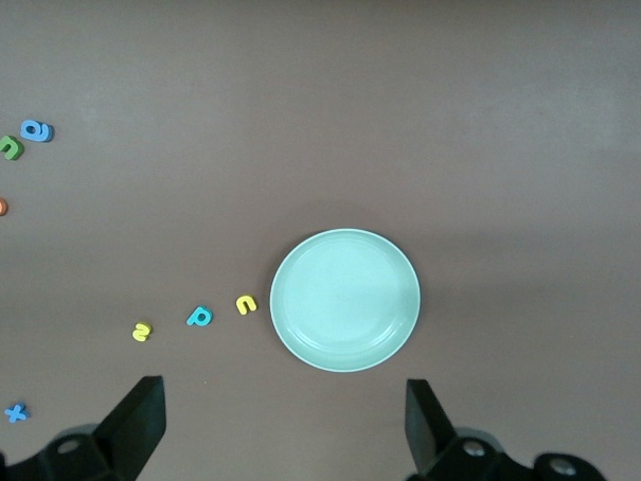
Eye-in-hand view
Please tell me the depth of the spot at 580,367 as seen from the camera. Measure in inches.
Approx. 23.4 inches.

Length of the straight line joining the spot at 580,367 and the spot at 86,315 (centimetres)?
Approx. 70.5 centimetres.

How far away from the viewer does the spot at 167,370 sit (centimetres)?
Approx. 57.7 centimetres.

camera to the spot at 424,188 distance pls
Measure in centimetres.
Approx. 53.8 centimetres.

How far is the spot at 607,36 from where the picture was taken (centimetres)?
Approx. 51.0 centimetres.

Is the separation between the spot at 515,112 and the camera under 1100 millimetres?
Yes.

